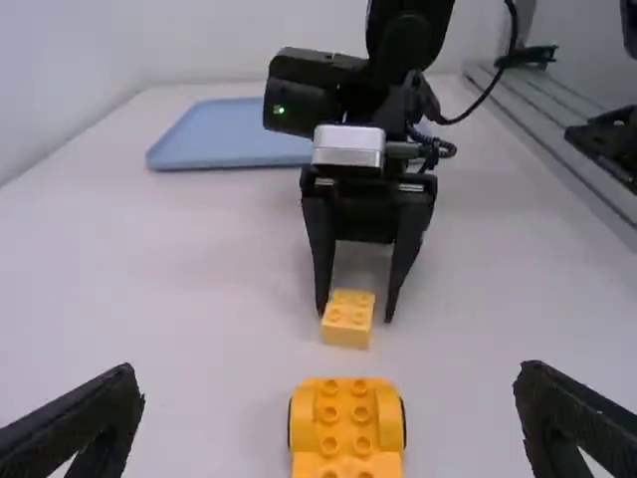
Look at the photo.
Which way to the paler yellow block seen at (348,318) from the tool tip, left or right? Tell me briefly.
Right!
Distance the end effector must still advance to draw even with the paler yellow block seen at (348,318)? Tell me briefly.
Roughly 137 millimetres.
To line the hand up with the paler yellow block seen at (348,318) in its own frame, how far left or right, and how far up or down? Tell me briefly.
The gripper should go 14 millimetres right and 84 millimetres down.
